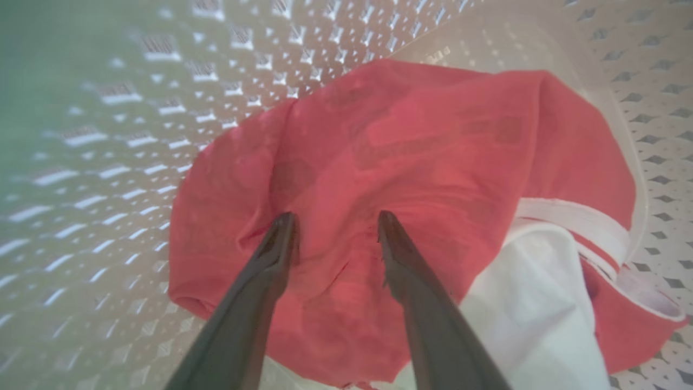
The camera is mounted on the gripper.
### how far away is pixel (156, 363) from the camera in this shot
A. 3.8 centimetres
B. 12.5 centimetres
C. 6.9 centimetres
B

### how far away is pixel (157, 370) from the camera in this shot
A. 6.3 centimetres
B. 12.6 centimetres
B

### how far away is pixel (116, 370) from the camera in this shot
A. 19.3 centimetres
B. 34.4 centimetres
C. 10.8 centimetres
C

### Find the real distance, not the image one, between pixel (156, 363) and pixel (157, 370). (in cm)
0.5 centimetres

